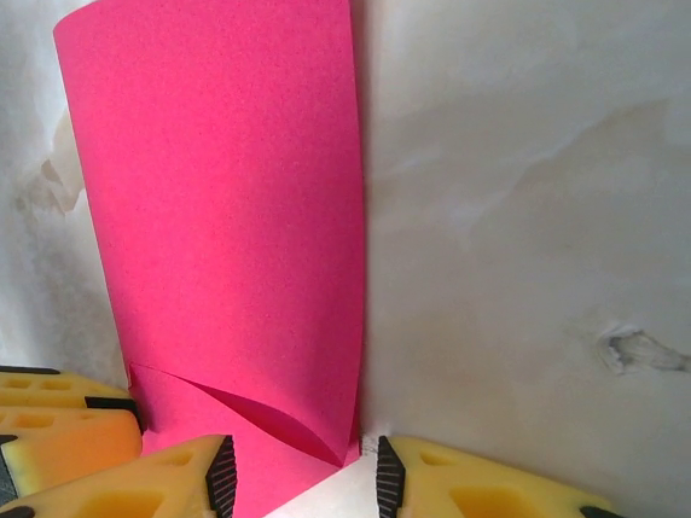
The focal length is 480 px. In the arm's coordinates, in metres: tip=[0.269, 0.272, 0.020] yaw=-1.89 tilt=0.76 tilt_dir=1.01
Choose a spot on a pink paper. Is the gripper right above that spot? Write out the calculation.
Pink paper: at (212, 92)
Going straight down, the gripper lands at: (336, 437)
Gap right in the image ≈ -0.031 m
Gap up in the image ≈ 0.070 m
Image right, in the arm's axes = (cos(yaw), sin(yaw)) = (cos(-1.89), sin(-1.89)) = (-0.314, -0.949)
Image up, in the arm's axes = (-sin(yaw), cos(yaw)) = (0.949, -0.314)
Move = gap right · image right + gap up · image up = -0.031 · (-0.314, -0.949) + 0.070 · (0.949, -0.314) = (0.076, 0.007) m
New position = tip + move = (0.269, 0.272) + (0.076, 0.007) = (0.345, 0.279) m
Distance to move = √(0.076² + 0.007²) = 0.076 m
Lined up (within 0.02 m)? 0.076 ≥ 0.02, so no
